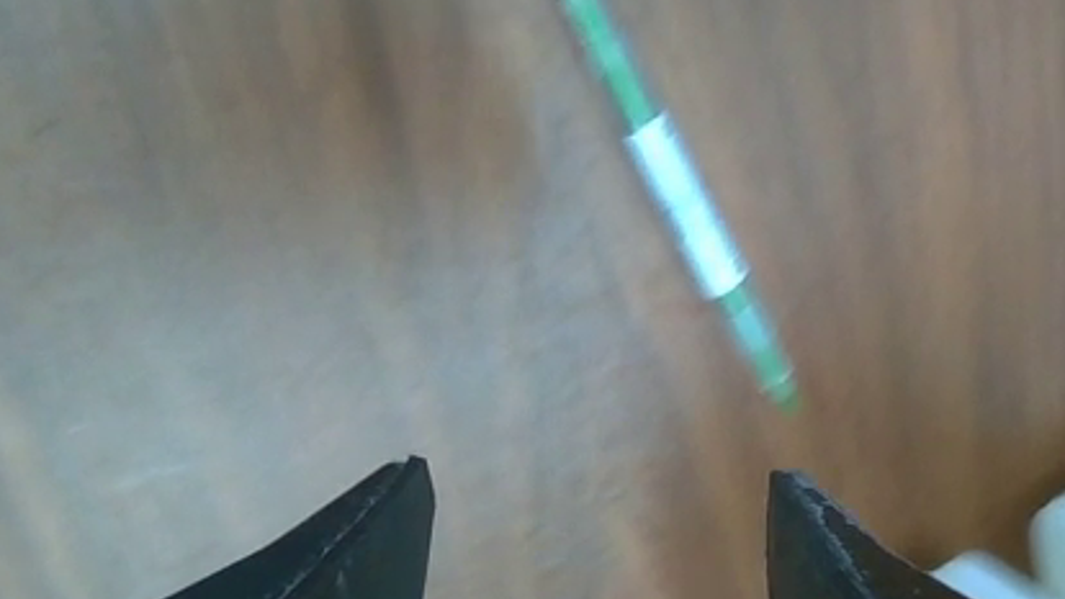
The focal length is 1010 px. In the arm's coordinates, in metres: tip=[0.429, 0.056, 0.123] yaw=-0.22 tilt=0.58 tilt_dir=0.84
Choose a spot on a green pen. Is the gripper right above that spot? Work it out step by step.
Green pen: at (664, 163)
Spot straight below the gripper: (474, 285)
Offset right in the picture ≈ 0.048 m
Offset up in the picture ≈ 0.028 m
Picture right, in the arm's axes = (cos(yaw), sin(yaw)) = (cos(-0.22), sin(-0.22)) = (0.976, -0.218)
Picture up, in the arm's axes = (-sin(yaw), cos(yaw)) = (0.218, 0.976)
Move = offset right * picture right + offset up * picture up = 0.048 * (0.976, -0.218) + 0.028 * (0.218, 0.976) = (0.053, 0.017) m
Target = tip + move = (0.429, 0.056) + (0.053, 0.017) = (0.482, 0.073) m
Length of the move = sqrt(0.053^2 + 0.017^2) = 0.056 m
Lined up (within 0.02 m)? 0.056 >= 0.02, so no
